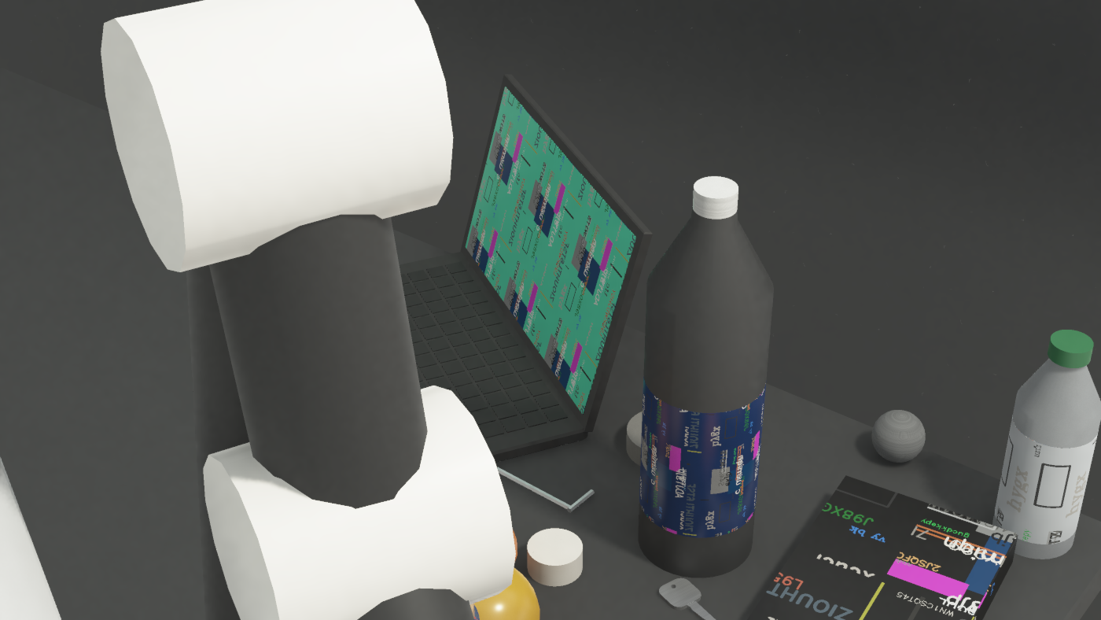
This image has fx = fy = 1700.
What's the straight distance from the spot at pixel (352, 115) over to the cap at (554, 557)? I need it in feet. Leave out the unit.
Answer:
2
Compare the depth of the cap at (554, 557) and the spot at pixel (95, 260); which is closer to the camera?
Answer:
cap at (554, 557)
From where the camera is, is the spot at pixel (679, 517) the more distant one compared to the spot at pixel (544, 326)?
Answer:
no
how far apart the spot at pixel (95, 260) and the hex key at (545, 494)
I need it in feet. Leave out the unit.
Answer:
2
